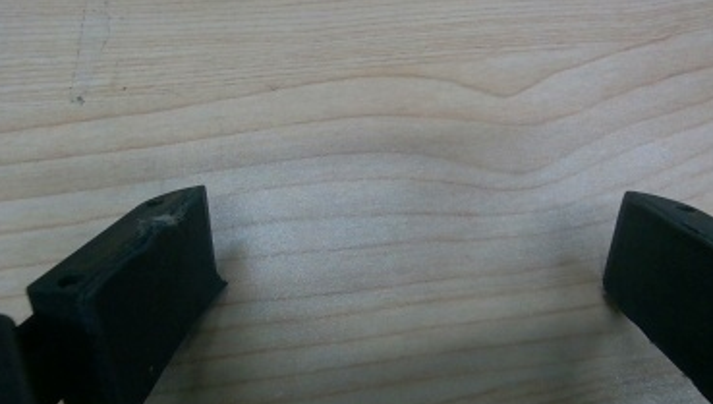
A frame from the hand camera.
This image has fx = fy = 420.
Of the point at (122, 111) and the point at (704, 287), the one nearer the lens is the point at (704, 287).
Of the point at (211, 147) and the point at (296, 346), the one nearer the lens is the point at (296, 346).
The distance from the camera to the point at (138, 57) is 12.7 centimeters.
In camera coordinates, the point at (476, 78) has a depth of 12.2 centimeters.
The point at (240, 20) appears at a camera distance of 13.3 centimeters.
